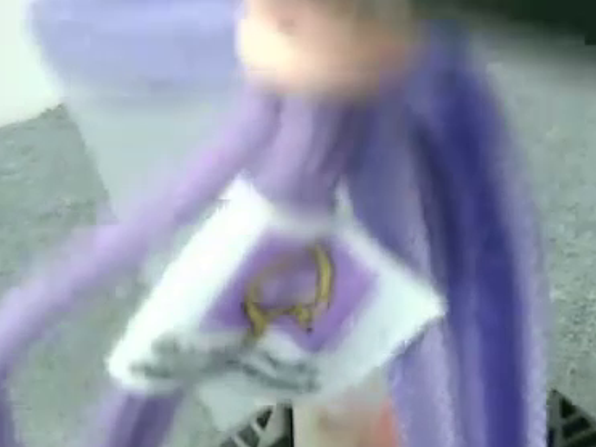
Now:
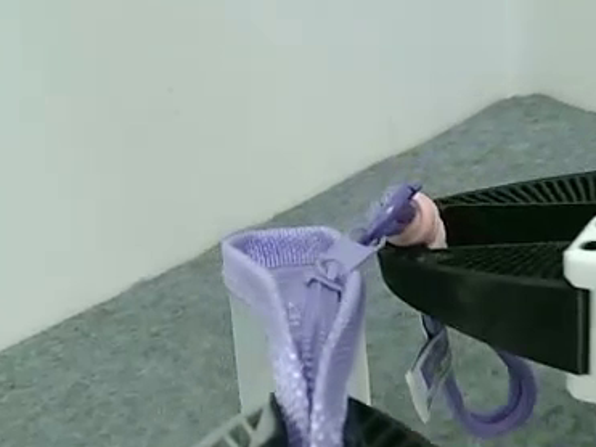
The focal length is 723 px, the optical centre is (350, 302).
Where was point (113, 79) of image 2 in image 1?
out of view
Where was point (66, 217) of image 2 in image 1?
out of view
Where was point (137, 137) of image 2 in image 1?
out of view
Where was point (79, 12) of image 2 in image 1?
out of view
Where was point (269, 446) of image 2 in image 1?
on the gripper
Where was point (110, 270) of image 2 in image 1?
out of view
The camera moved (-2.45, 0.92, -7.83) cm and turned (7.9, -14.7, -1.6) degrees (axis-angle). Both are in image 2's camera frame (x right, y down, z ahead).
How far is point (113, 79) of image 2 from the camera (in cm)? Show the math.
Match in image 1: out of view, so can't triangulate
Estimated depth ≈ 52.3 cm
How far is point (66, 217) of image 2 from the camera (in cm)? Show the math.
Match in image 1: out of view, so can't triangulate
Estimated depth ≈ 53.5 cm
